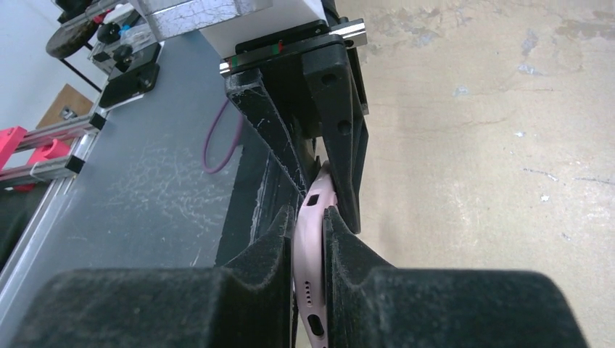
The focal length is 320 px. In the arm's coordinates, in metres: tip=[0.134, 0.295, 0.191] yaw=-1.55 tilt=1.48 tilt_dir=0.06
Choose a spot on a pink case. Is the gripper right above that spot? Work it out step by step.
Pink case: pixel (308, 275)
Spot straight below the gripper: (392, 294)
Error right in the picture ≈ 0.004 m
Error up in the picture ≈ -0.034 m (as if seen from straight overhead; perspective puts the point's pixel above the landing spot)
Picture right, in the arm's axes = (cos(yaw), sin(yaw)) = (cos(-1.55), sin(-1.55)) = (0.021, -1.000)
Picture up, in the arm's axes = (-sin(yaw), cos(yaw)) = (1.000, 0.021)
Move = error right × picture right + error up × picture up = 0.004 × (0.021, -1.000) + (-0.034) × (1.000, 0.021) = (-0.034, -0.005) m
Target = tip + move = (0.134, 0.295) + (-0.034, -0.005) = (0.100, 0.290) m
Distance to move = √((-0.034)² + (-0.005)²) = 0.034 m
Lined up (within 0.02 m)? 0.034 ≥ 0.02, so no
